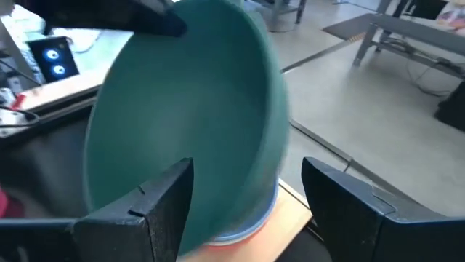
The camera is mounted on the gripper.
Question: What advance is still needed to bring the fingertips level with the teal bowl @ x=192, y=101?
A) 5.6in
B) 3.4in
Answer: B) 3.4in

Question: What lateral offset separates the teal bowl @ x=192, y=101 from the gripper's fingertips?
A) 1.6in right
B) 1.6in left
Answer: B) 1.6in left

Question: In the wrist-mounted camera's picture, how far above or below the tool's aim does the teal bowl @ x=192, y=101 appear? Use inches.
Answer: 0.5in up

